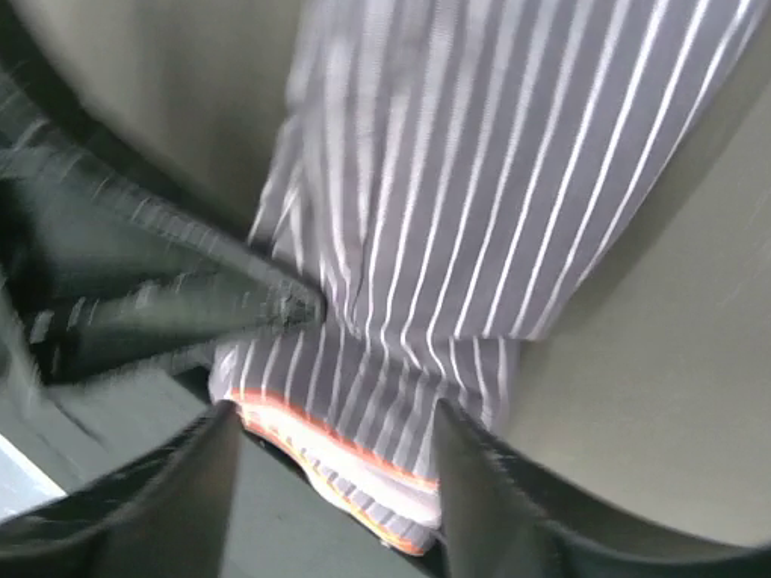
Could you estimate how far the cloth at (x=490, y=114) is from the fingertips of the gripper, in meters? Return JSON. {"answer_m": 0.078}
